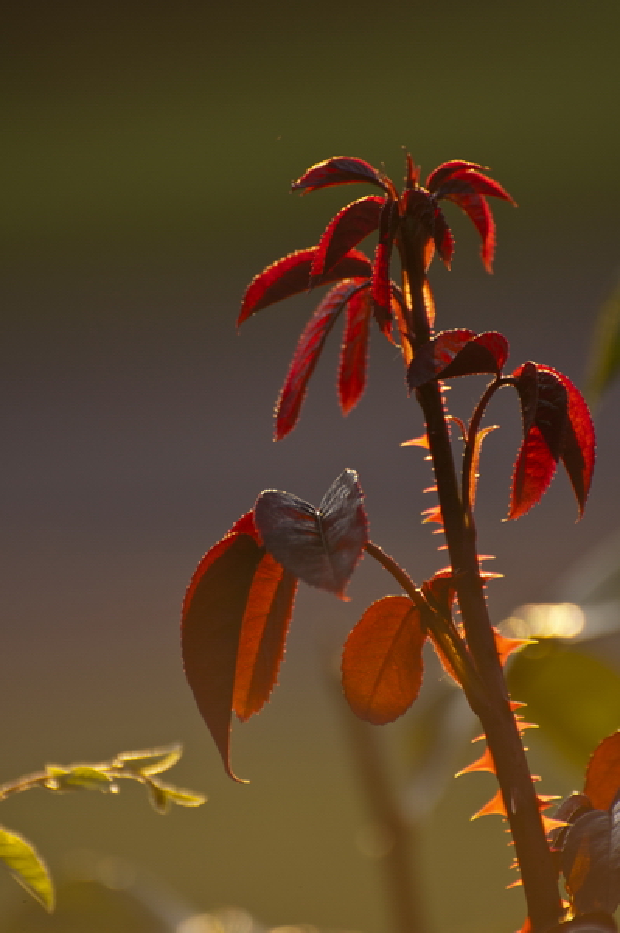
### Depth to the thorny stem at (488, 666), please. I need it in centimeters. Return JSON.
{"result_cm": 18.2}

